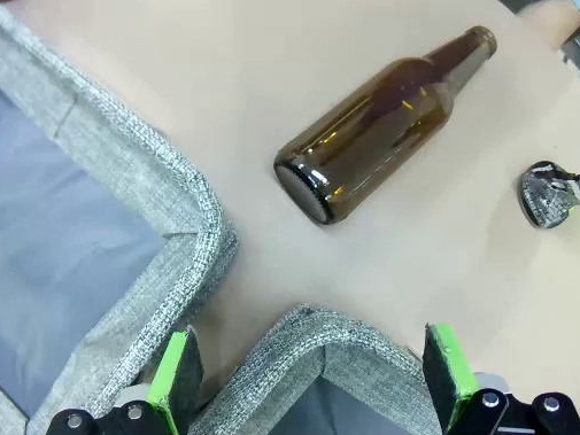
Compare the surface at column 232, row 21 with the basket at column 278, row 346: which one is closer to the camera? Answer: The basket at column 278, row 346 is the nearer one.
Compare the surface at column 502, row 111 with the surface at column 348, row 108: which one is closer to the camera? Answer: The surface at column 348, row 108 is the nearer one.
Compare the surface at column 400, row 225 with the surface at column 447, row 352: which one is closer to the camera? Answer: The surface at column 447, row 352 is the nearer one.
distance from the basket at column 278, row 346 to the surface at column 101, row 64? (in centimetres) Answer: Close to 23.3cm.
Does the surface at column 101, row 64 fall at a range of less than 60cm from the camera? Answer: Yes
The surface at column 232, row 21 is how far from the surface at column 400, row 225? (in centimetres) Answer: The distance is about 19.2cm.
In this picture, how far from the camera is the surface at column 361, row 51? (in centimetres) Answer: It's 29.4cm away.
